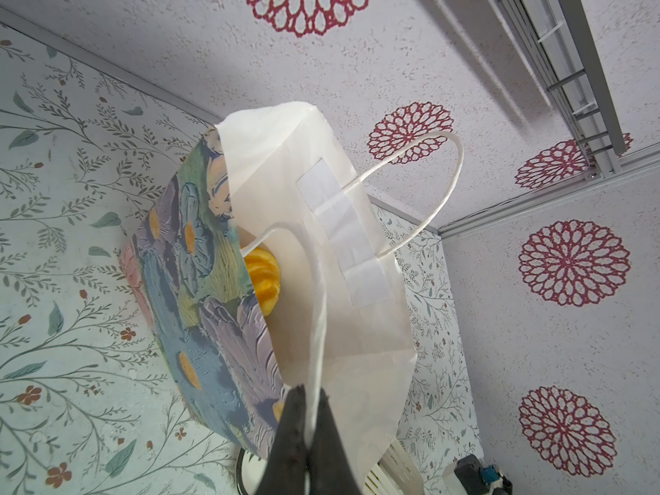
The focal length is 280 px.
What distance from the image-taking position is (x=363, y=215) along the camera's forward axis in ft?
0.825

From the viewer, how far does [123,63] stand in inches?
15.75

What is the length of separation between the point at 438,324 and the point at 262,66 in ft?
2.358

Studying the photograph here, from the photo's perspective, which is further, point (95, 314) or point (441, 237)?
point (441, 237)

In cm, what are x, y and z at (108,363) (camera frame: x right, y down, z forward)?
(-24.8, 12.1, 29.0)

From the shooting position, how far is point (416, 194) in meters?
0.815

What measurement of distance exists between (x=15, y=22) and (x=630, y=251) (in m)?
1.168

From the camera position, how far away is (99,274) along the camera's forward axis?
30.5 cm

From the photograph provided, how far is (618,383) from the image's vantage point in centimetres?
66.2

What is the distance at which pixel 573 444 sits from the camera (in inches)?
27.13

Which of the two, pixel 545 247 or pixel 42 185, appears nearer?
pixel 42 185

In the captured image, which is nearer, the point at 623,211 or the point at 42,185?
the point at 42,185

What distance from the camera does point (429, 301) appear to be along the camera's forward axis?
798 millimetres

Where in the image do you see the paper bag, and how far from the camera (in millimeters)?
[194,274], 192 millimeters

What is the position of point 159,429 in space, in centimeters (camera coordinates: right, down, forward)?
(-19.8, 19.8, 30.7)

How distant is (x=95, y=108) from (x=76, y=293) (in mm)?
239

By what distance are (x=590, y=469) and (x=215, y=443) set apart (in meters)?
0.813

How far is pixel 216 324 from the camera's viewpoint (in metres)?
0.184
